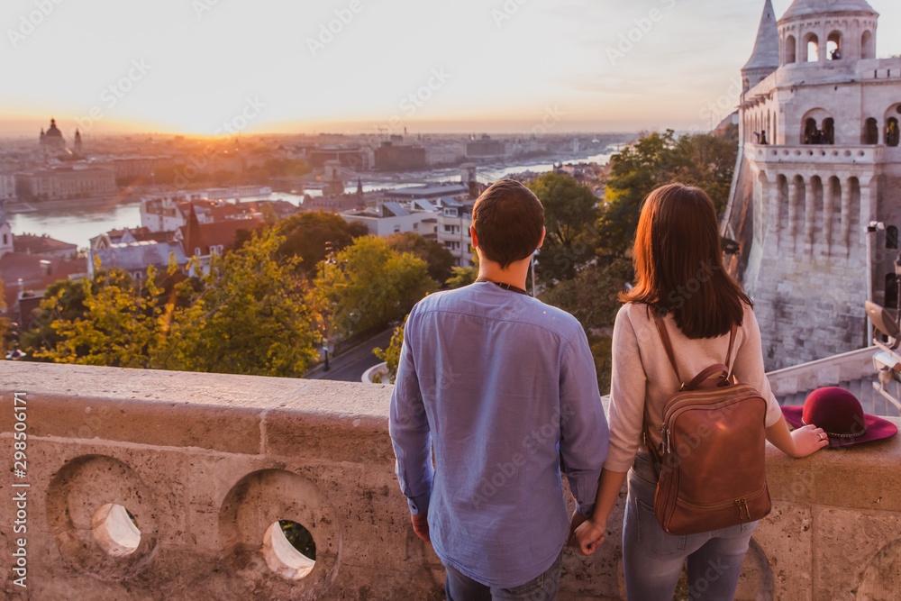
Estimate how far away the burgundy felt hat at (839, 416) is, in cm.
181.9
